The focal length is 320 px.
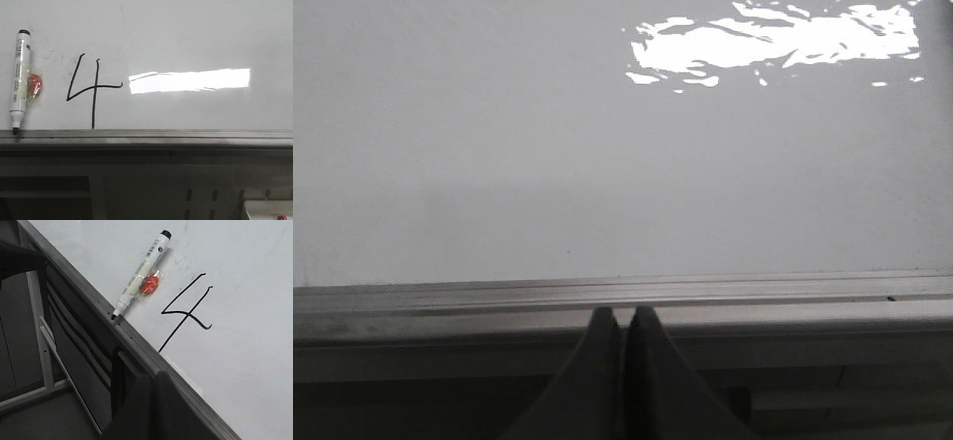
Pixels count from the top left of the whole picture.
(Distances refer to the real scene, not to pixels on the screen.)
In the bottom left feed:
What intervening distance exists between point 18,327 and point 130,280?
85.5 centimetres

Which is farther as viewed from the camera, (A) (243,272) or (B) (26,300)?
(B) (26,300)

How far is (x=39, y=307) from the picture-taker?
111.8cm

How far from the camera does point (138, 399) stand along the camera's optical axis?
3.63 inches

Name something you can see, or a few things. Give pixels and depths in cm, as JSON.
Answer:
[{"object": "marker", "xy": [141, 276], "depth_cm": 38.7}]

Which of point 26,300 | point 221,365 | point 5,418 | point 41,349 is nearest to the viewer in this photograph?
point 221,365

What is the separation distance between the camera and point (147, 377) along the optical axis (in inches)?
4.29

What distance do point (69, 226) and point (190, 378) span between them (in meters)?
0.411

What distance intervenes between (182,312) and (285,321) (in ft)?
0.363

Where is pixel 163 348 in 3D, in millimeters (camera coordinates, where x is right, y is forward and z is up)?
(19, 351, -21)

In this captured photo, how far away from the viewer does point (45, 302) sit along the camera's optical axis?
42.70 inches

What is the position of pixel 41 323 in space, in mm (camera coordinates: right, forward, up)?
(-375, 1154, 26)

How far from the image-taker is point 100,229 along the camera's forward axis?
1.728 feet

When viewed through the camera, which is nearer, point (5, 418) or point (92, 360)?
point (92, 360)

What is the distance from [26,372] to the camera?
1299mm

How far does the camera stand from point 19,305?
1112 mm

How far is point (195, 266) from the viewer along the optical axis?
0.371m

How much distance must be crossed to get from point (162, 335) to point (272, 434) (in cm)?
15.2
